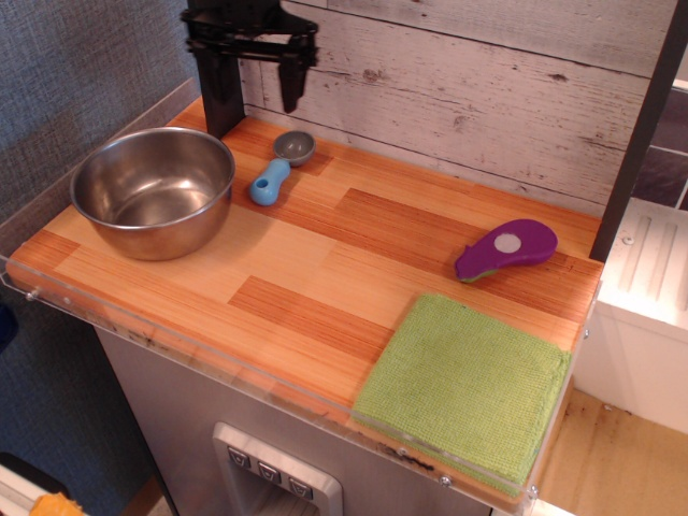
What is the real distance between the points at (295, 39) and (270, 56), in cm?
2.3
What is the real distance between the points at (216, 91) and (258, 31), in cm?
6.7
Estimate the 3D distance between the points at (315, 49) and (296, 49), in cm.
1.5
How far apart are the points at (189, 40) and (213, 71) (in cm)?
2.8
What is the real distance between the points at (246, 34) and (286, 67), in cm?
3.5
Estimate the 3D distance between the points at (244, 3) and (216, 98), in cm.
8.7
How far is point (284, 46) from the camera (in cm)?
47.6
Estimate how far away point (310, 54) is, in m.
0.469
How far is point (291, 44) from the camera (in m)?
0.464
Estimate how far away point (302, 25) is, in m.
0.460
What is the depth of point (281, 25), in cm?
46.1
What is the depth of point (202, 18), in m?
0.469
